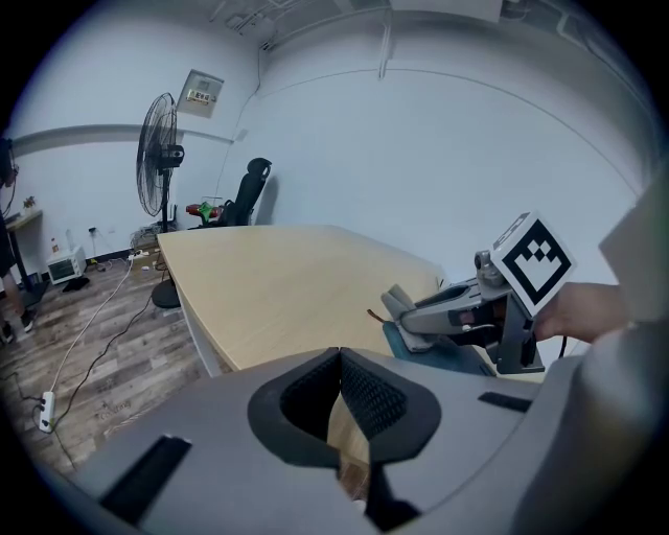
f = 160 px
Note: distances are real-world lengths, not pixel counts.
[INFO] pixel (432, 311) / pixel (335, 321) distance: 13.2 cm
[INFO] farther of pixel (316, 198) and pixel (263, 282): Pixel (316, 198)
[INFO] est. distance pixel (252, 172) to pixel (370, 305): 137.0 cm
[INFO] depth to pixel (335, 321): 22.6 cm
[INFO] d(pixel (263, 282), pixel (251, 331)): 11.4 cm
